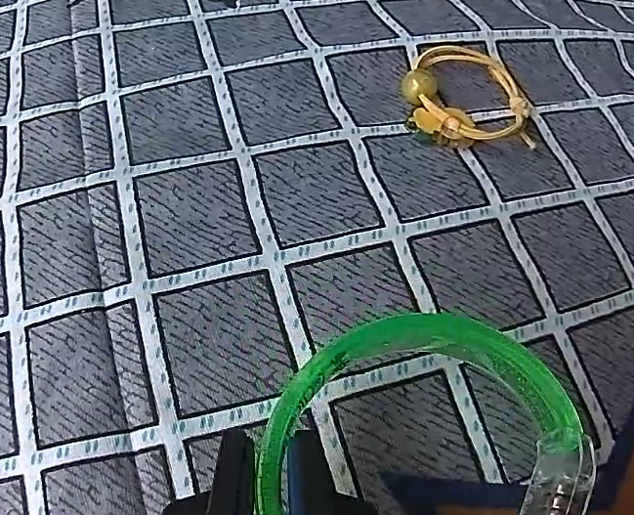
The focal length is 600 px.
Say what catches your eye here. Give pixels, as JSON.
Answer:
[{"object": "yellow cord bracelet", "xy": [466, 106]}, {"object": "translucent green bangle", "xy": [421, 333]}]

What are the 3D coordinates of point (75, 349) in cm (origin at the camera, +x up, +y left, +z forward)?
(-2.5, 6.7, 15.6)

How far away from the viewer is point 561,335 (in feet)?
0.576

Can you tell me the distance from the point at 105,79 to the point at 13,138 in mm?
43

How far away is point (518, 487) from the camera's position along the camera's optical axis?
0.149 m

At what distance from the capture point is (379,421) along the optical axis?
6.13 inches

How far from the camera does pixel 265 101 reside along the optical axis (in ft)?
0.705

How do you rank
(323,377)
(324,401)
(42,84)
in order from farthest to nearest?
1. (42,84)
2. (324,401)
3. (323,377)

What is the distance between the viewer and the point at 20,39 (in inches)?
8.97

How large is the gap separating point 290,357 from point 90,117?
4.56 inches

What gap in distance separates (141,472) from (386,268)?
92 mm

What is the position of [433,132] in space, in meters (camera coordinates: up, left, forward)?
(0.044, -0.041, 0.209)

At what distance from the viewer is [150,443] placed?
146mm

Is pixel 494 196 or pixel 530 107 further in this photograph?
pixel 530 107

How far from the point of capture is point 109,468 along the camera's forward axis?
0.140 meters

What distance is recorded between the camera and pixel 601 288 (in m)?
0.186

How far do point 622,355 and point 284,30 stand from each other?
0.588ft

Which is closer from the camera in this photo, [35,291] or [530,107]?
[35,291]
